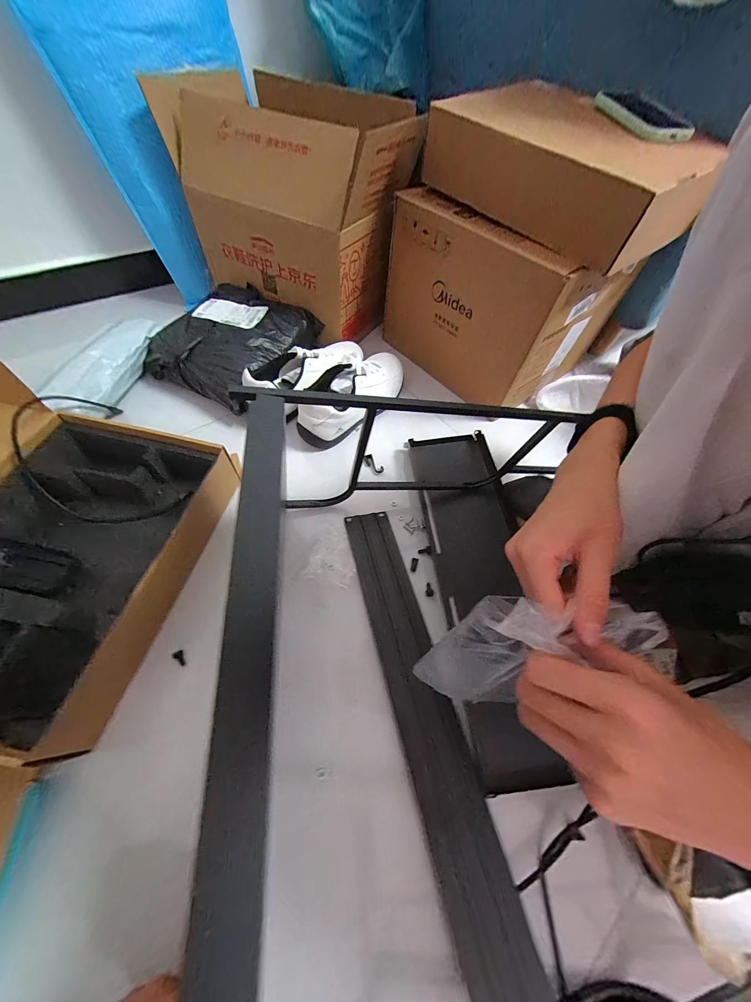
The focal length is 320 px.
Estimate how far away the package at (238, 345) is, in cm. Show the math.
Endpoints: (143, 373), (321, 325)
True size: about 36.4 cm
Size in pixels = sqrt((321 - 143)^2 + (373 - 325)^2) = 184 px
Depth = focal length * true size / size in pixels = 320 * 36.4 / 184 = 63.3 cm
